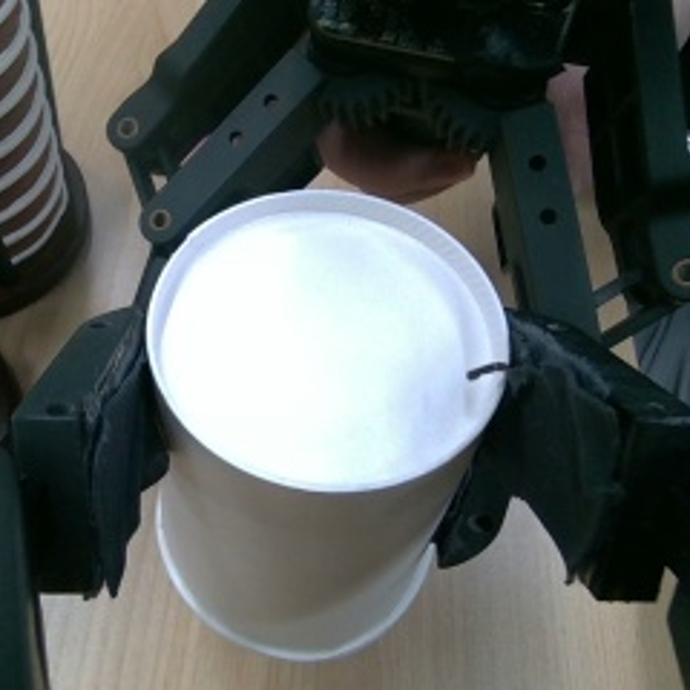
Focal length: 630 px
Input: For my lab report, what is the width of the white paper cup near column 329, row 314?
Output: Around 48 millimetres.
